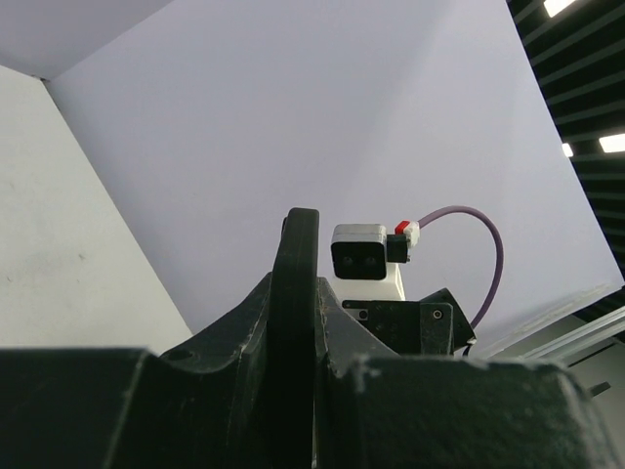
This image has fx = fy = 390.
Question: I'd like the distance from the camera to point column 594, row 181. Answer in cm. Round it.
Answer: About 271 cm from the camera.

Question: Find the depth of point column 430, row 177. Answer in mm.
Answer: About 844 mm from the camera.

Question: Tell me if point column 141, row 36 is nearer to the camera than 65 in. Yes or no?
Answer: yes

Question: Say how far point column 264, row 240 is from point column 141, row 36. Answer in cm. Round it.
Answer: Close to 51 cm.

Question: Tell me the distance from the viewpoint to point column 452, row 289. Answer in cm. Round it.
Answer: The depth is 89 cm.

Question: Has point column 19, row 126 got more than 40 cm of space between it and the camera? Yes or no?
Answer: yes

